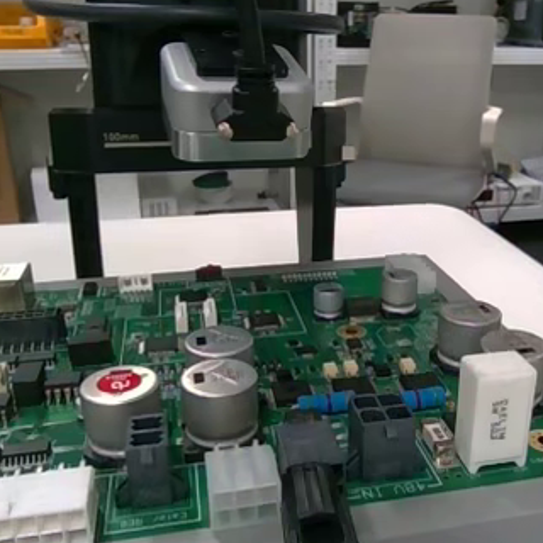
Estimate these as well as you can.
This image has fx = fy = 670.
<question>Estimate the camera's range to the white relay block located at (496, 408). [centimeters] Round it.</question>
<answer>14</answer>
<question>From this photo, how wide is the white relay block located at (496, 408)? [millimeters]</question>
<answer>16</answer>
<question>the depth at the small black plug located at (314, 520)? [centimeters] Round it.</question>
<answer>12</answer>
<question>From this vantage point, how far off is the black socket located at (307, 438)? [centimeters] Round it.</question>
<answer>14</answer>
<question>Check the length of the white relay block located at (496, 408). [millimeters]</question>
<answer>25</answer>
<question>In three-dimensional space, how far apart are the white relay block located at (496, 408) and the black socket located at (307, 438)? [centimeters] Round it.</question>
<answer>4</answer>
